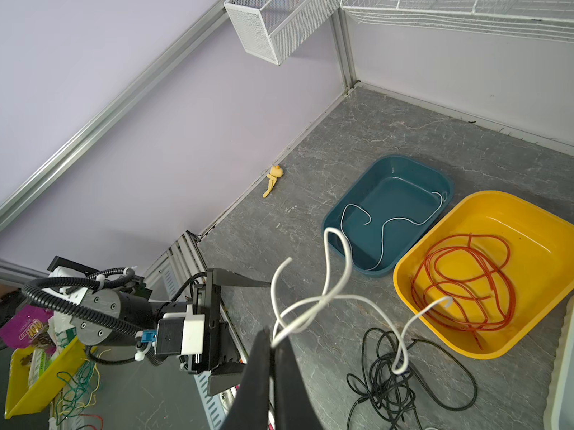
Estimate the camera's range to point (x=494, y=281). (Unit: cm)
43.2 cm or so.
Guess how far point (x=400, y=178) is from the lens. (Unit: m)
Somewhere near 0.575 m.
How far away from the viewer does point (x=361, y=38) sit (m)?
Estimated at 0.693 m.
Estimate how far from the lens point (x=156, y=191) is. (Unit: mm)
Close to 641 mm.
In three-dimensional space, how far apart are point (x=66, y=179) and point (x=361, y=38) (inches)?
Estimated: 32.7 in.
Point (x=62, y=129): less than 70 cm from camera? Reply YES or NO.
YES
